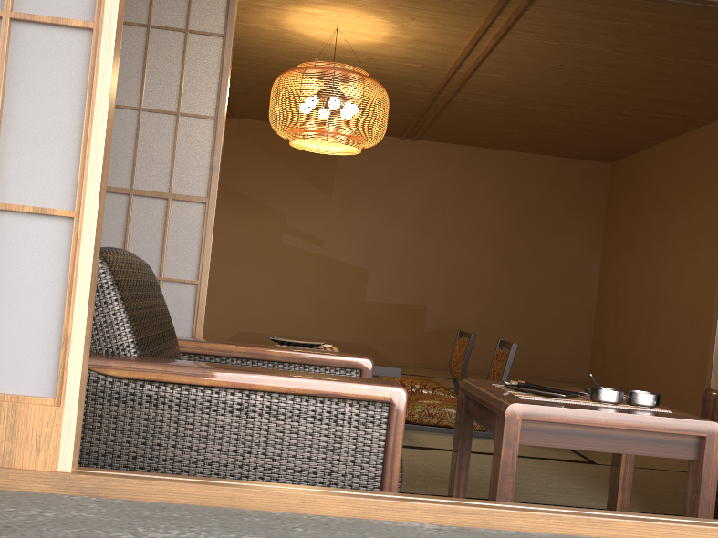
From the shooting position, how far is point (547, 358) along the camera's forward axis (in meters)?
9.03

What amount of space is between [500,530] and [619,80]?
5.39 metres

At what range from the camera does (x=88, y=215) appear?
122cm

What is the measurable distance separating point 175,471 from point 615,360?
7.35 m

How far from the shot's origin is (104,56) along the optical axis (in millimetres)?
1229

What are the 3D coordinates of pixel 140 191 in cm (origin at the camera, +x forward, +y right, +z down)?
(287, -77, -27)

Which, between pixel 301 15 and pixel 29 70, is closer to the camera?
pixel 29 70

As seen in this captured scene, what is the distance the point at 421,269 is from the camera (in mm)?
8934

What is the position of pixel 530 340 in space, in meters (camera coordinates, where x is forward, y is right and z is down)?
(9.01, 1.92, 0.80)

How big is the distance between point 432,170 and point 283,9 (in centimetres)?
397

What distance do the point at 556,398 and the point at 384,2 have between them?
3.49 m

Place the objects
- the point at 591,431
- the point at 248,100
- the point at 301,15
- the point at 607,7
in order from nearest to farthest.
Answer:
the point at 591,431 < the point at 607,7 < the point at 301,15 < the point at 248,100

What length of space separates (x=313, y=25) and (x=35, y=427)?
470 centimetres

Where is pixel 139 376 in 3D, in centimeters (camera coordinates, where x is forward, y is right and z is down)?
(171, -47, 23)

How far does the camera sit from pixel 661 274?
7542 millimetres

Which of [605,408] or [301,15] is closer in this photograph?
[605,408]

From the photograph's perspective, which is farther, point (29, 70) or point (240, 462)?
point (29, 70)

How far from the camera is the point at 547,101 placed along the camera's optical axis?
6822 millimetres

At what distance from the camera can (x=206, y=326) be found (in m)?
8.73

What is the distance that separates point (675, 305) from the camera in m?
7.20

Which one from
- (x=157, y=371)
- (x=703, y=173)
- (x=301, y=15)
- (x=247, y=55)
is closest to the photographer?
(x=157, y=371)

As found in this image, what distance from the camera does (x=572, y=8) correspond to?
4.74 meters

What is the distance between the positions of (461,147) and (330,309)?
2.30m
